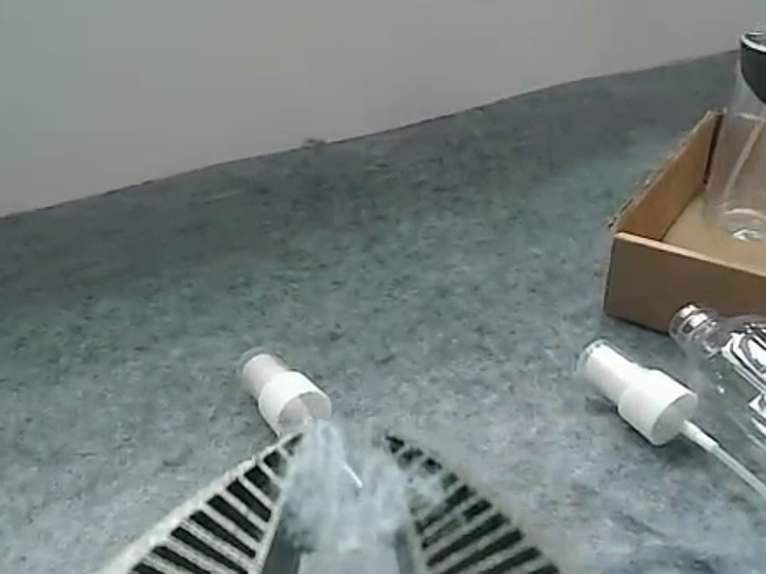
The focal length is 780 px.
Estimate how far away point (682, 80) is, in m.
0.557
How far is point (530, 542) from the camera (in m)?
0.099
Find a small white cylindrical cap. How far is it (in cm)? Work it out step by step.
Position in the image: (651, 400)
Edge pixels: (585, 352), (681, 424)
Size in the image = √((681 - 585)² + (424 - 352)²) = 120 px
Physical size ≈ 4.5 cm
Distance from the camera = focal length · physical size / size in the image = 780 · 4.5 / 120 = 29.2 cm
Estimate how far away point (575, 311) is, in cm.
34.5
